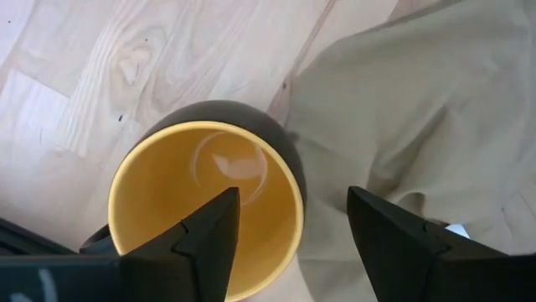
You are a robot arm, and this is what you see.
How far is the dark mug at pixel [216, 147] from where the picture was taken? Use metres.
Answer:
0.210 meters, roughly.
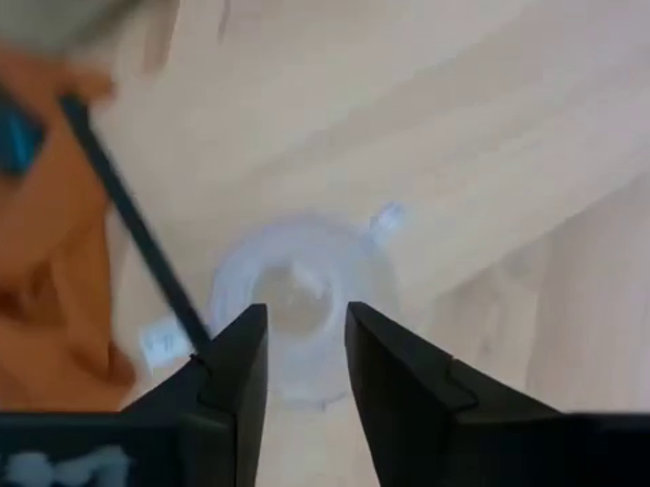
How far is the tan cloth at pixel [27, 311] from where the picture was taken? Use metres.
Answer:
0.371 meters, roughly.
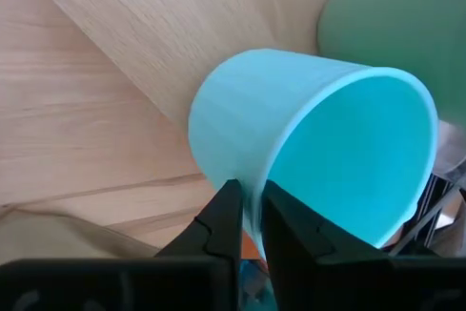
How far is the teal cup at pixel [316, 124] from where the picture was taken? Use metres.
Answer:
0.167 meters, roughly.
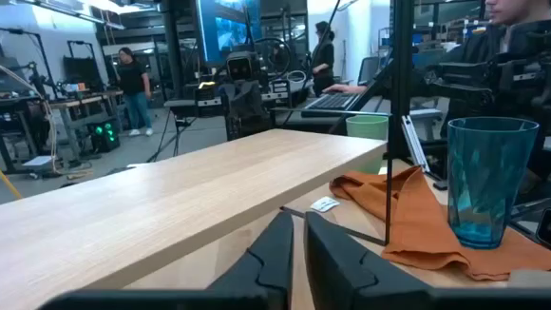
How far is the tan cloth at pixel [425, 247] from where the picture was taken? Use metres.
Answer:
0.379 meters, roughly.
